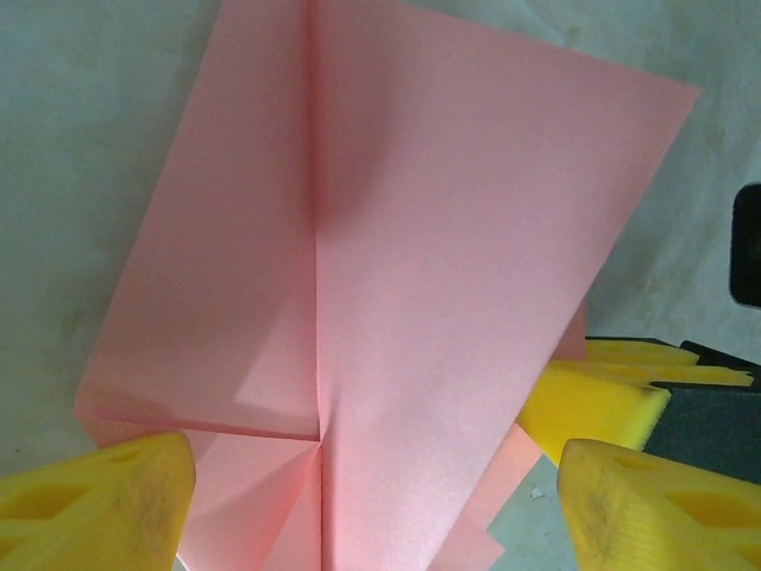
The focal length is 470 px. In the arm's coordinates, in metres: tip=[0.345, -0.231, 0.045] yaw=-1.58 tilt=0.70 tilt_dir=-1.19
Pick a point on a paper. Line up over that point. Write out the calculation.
Paper: pixel (400, 189)
Where the gripper would land: (310, 412)
Offset right in the image: about 0.017 m
Offset up in the image: about 0.053 m
Image right, in the arm's axes = (cos(yaw), sin(yaw)) = (cos(-1.58), sin(-1.58)) = (-0.009, -1.000)
Image up, in the arm's axes = (-sin(yaw), cos(yaw)) = (1.000, -0.009)
Move = offset right * image right + offset up * image up = 0.017 * (-0.009, -1.000) + 0.053 * (1.000, -0.009) = (0.053, -0.017) m
Target = tip + move = (0.345, -0.231) + (0.053, -0.017) = (0.398, -0.248) m
Length of the move = sqrt(0.053^2 + (-0.017)^2) = 0.056 m
Lined up before moving (within 0.02 m)? 0.056 >= 0.02, so no
